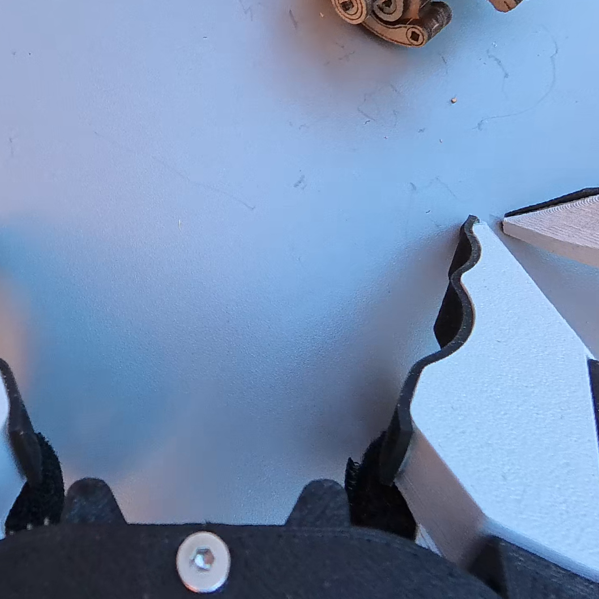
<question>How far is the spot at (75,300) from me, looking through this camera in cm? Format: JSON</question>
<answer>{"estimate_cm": 12.9}</answer>
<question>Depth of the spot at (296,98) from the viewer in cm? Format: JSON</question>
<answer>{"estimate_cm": 14.6}</answer>
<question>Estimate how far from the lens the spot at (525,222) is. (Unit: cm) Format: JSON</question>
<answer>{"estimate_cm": 14.3}</answer>
